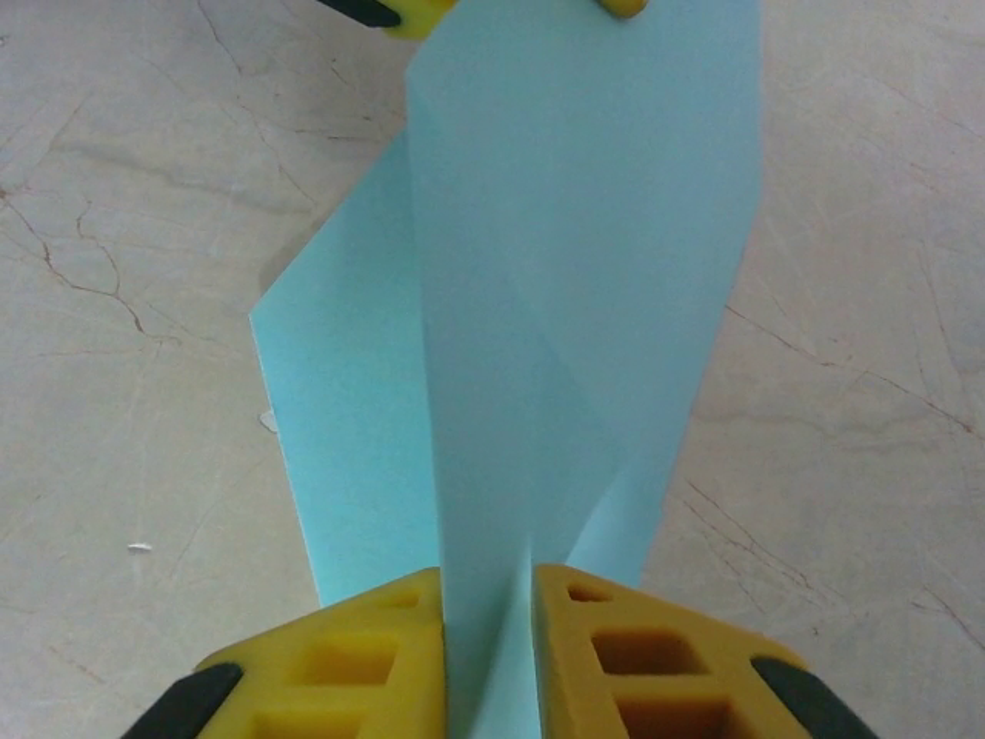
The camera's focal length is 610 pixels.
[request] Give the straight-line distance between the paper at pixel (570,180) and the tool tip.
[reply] approximately 7.2 centimetres
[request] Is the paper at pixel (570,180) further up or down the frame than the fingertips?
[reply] up
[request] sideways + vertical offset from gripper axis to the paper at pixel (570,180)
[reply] 1.3 centimetres right / 5.5 centimetres up
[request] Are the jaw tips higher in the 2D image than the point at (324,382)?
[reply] no
